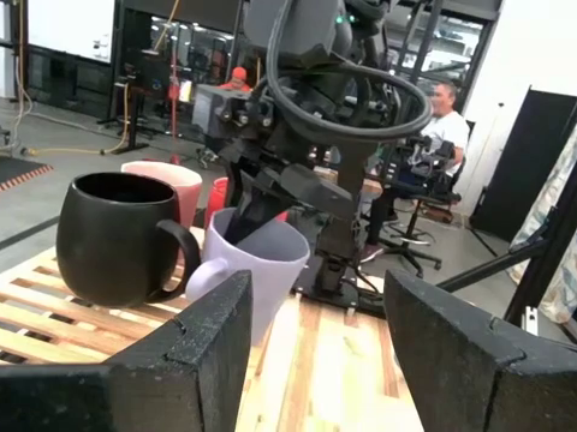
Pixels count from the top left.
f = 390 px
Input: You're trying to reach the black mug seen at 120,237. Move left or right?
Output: Left
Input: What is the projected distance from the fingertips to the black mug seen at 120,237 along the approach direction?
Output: 20 cm
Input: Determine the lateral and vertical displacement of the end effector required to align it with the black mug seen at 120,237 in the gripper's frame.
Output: Left by 14 cm; down by 7 cm
